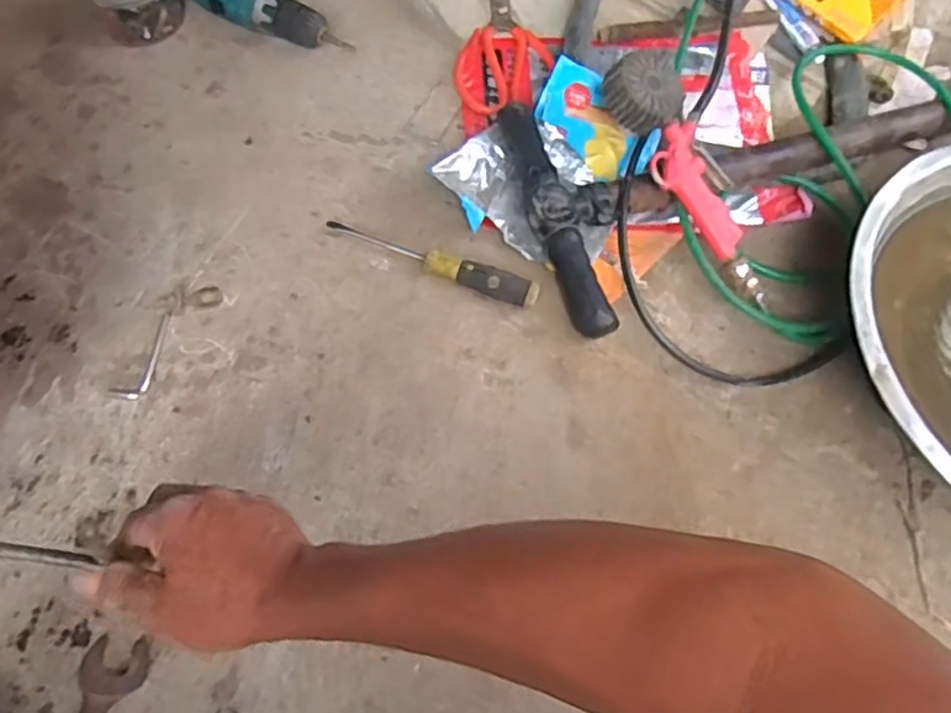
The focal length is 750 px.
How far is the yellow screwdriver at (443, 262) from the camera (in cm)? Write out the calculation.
Opposite edges: (326, 226), (536, 297)
Real size across the line of sight: about 19.5 cm
Size in the image = sqrt((536 - 326)^2 + (297 - 226)^2) = 222 px
Distance from the camera = focal length * real size / size in the image = 750 * 19.5 / 222 = 65.9 cm
